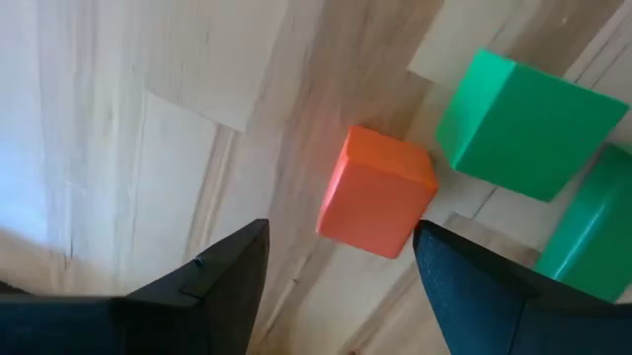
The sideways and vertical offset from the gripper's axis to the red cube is 0.01 m to the right and 0.02 m up.
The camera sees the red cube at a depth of 0.10 m.
